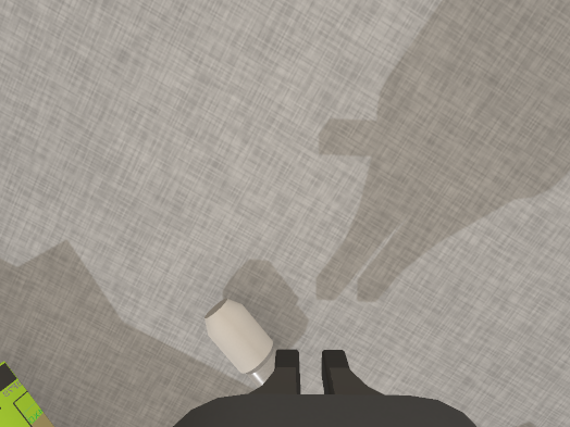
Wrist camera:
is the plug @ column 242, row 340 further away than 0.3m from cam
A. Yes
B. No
B
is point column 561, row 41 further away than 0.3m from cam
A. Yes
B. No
B
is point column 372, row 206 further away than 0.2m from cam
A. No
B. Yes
A
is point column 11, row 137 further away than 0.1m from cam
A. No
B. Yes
B
